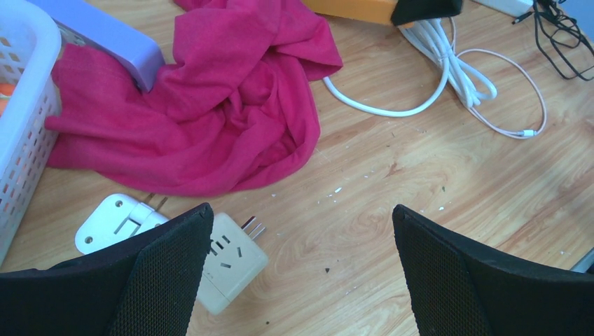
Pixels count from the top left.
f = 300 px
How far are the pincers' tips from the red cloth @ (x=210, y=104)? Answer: about 7.2 inches
